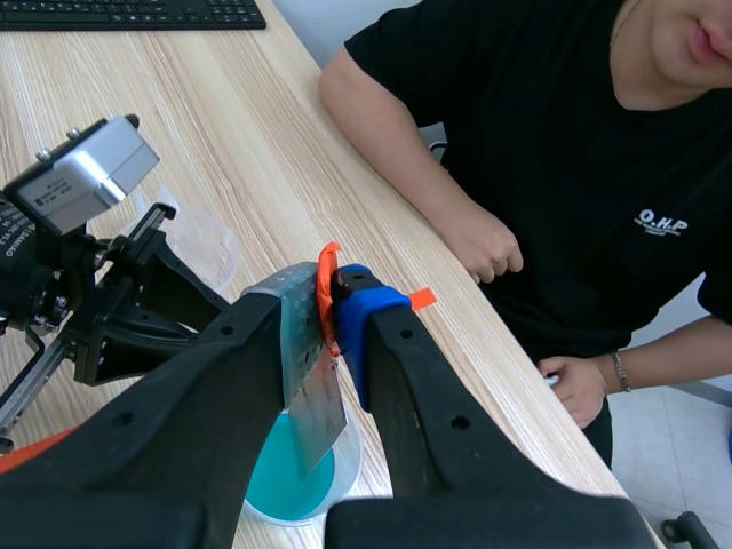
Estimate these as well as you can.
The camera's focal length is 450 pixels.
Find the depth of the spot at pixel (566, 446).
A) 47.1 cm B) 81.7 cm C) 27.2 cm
A)
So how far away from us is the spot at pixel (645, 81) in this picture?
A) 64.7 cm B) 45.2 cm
B)
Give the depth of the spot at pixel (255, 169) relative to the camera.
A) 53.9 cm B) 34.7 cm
A)
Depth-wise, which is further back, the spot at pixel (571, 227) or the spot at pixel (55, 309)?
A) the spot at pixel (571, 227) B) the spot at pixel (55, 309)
A)
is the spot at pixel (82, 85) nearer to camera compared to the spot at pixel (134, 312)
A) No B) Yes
A)
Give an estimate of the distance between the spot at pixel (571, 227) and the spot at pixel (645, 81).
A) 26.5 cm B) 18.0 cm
B)
